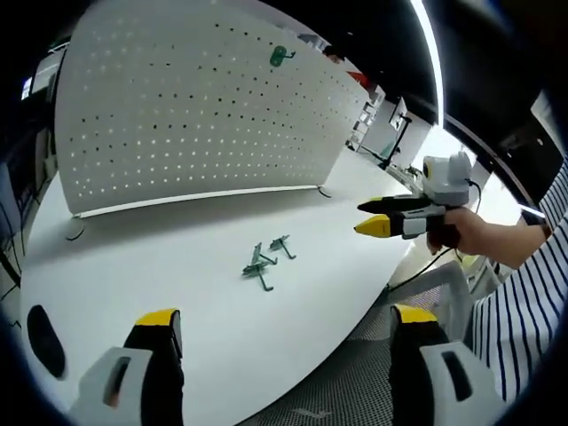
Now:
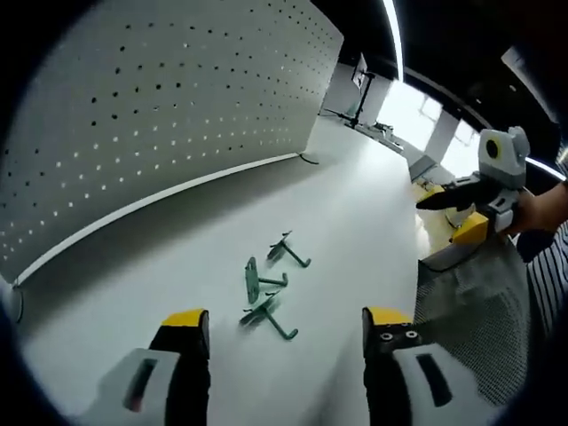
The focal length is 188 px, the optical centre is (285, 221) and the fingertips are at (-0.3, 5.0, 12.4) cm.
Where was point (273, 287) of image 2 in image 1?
[267, 262]
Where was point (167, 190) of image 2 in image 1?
[201, 194]
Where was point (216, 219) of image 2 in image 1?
[231, 221]
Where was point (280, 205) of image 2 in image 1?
[288, 220]
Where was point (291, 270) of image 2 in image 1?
[282, 257]
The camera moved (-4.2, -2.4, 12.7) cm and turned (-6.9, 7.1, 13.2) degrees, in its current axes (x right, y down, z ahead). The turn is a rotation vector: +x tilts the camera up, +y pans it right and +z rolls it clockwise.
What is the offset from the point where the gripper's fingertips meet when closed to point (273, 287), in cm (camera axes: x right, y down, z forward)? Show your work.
In image 1: (267, 262)
Lens distortion: small
Without the rotation = (267, 262) rotated by (6.9, -7.1, -13.2) degrees = (251, 245)
Disparity in y = 245 - 287 = -42 px
Pixels from centre = 245 - 221 = 24 px
Depth = (focal length × move down - pixels from centre × move ahead) / disparity = (188 × (-2.4) - 24 × 12.7) / (-42) = (-451.2 - 304.8) / (-42) = -756 / (-42) = 18.0 cm
Right of the camera ≈ -1.1 cm
Down from the camera ≈ 6.7 cm
Offset = (right, down, depth) - fingertips = (-1.1, 6.7, 18.0) - (-0.3, 5.0, 12.4) = (-0.8, 1.7, 5.6) cm
Between the fingers? no
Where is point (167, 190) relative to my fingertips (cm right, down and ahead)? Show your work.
In image 1: (201, 194)
Lens distortion: too large to triangulate
Depth by eye ≈ 23.8 cm
Right of the camera ≈ -17.6 cm
Down from the camera ≈ -4.6 cm
Offset = (right, down, depth) - fingertips = (-17.6, -4.6, 23.8) - (-0.3, 5.0, 12.4) = (-17.3, -9.6, 11.4) cm
Between the fingers? no
